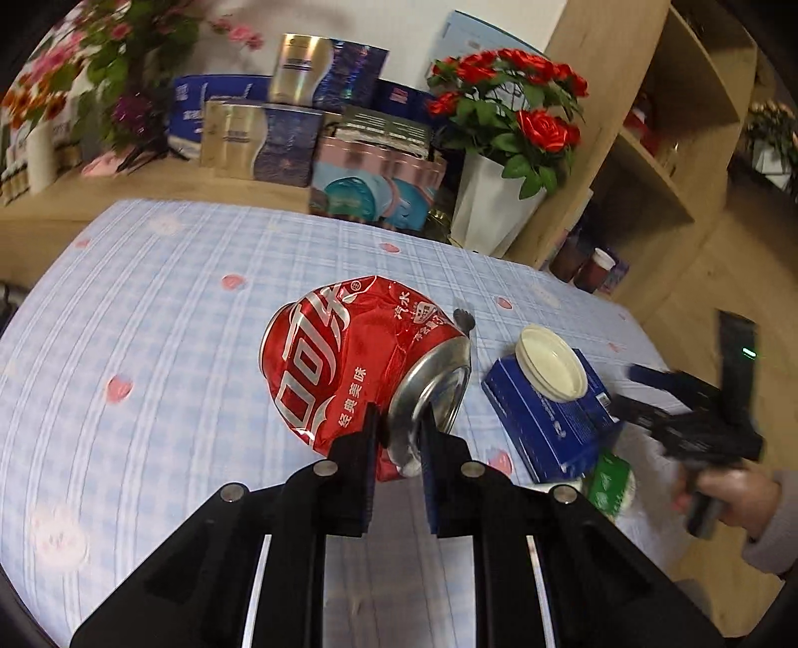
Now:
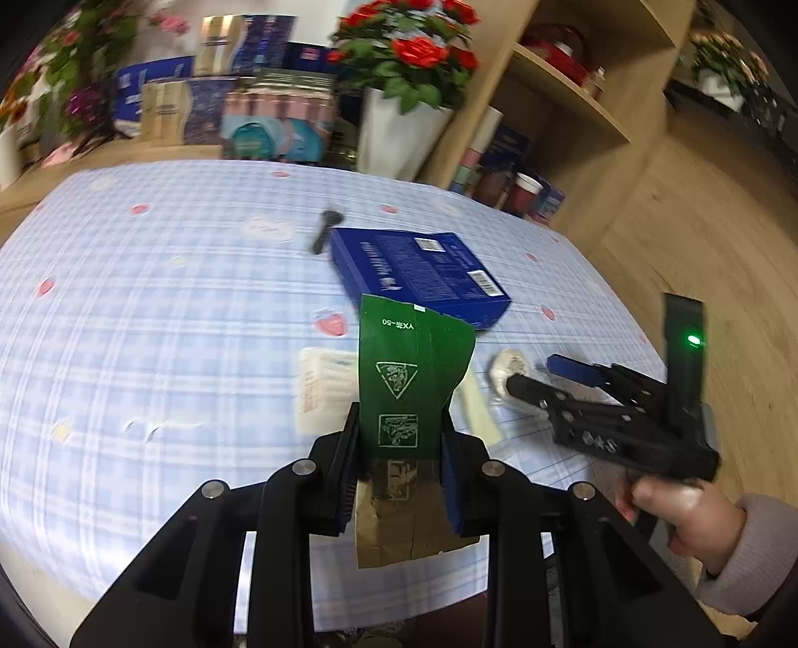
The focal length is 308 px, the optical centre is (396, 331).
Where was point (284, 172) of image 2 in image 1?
[392, 244]
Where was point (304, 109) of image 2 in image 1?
[413, 172]
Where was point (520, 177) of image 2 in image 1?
[597, 253]
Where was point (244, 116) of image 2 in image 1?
[343, 168]
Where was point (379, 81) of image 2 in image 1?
[495, 151]
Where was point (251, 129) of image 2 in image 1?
[351, 185]
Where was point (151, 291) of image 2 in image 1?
hidden
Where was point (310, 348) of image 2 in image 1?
hidden
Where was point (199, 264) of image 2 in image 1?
hidden
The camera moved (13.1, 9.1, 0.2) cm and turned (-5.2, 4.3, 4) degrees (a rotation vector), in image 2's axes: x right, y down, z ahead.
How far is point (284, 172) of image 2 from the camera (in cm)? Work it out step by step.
In image 1: (392, 244)
Lens distortion: too large to triangulate
Estimated depth ≈ 42.2 cm
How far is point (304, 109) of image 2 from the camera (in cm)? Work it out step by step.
In image 1: (413, 172)
Lens distortion: too large to triangulate
Estimated depth ≈ 39.7 cm
